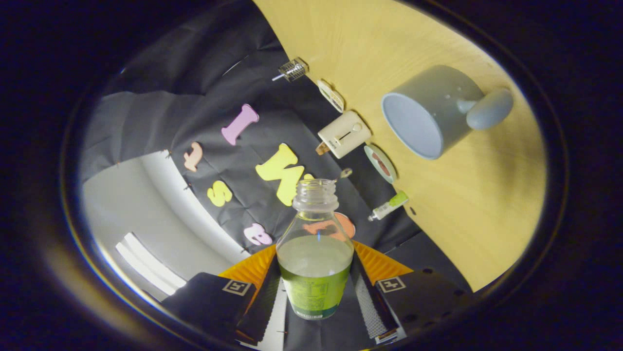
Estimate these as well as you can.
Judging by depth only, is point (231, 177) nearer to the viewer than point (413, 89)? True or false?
False

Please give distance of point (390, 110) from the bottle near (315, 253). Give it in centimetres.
13.1 centimeters

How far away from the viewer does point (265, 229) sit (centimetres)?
103.1 centimeters

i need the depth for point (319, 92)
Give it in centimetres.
71.2 centimeters

